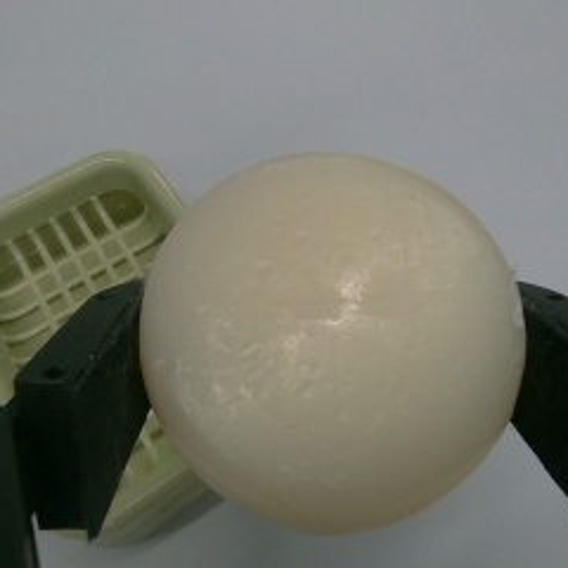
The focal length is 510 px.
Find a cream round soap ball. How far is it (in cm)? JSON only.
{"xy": [334, 332], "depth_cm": 7.1}
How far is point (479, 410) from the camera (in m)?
0.072
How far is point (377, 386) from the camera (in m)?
0.069
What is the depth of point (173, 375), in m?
0.075
